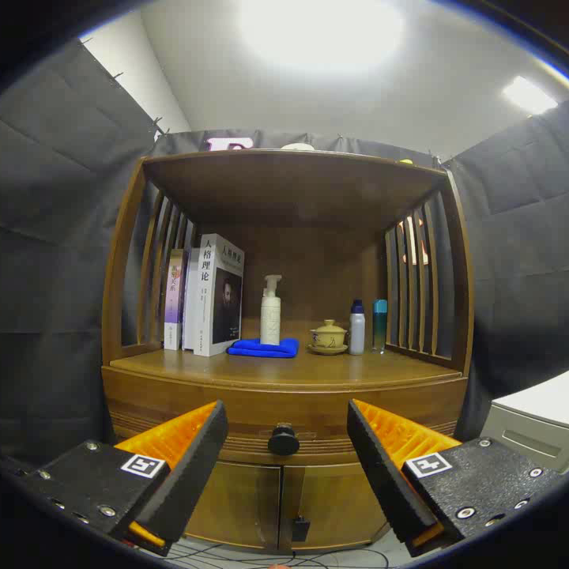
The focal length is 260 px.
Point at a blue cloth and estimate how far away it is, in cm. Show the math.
Pixel: (246, 346)
Endpoints: (228, 348), (298, 348)
Span in the image = 298 - 228 = 70 px
Real span ≈ 13.6 cm
Distance from the camera = focal length × real span / span in the image = 260 × 13.6 / 70 = 50.5 cm
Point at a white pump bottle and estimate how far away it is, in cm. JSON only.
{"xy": [270, 301], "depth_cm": 56.4}
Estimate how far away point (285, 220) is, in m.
0.65
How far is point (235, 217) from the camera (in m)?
0.63
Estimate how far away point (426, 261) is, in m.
0.48
